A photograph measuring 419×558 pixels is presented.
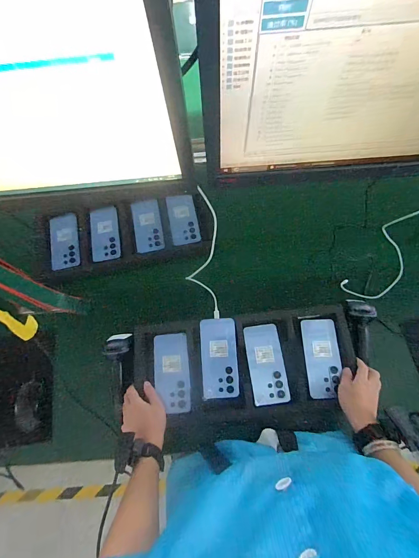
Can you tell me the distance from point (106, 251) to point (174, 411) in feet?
1.462

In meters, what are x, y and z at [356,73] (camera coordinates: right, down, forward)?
(0.122, -0.171, 0.250)

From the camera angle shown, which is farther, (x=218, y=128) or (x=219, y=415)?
(x=219, y=415)

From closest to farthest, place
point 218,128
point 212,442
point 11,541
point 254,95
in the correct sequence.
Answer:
point 254,95
point 218,128
point 212,442
point 11,541

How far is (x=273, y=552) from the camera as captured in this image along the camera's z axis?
10.13 inches

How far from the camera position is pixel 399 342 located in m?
0.719

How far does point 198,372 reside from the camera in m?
0.665

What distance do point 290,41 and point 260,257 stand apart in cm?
51.0

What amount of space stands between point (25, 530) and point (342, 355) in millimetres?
1457

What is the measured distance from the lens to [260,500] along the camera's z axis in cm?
32.7

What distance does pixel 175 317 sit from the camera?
702mm

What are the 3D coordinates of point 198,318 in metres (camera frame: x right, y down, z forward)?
(-0.025, 0.091, 0.691)

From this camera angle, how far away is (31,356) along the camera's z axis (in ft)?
2.367

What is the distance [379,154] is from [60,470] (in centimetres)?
151.7

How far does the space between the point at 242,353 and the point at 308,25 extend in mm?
580

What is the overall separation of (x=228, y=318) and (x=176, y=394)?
7.90 inches

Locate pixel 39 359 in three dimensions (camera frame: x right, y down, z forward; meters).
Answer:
(-0.407, 0.193, 0.722)

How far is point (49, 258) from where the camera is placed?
800mm

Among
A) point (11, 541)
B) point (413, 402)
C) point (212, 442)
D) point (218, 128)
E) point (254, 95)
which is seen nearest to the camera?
point (254, 95)

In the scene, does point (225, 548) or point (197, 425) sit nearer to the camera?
point (225, 548)

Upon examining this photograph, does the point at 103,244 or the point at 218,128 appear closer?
the point at 218,128

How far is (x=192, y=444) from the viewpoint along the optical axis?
2.034ft

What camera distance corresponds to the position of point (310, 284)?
71.1 centimetres
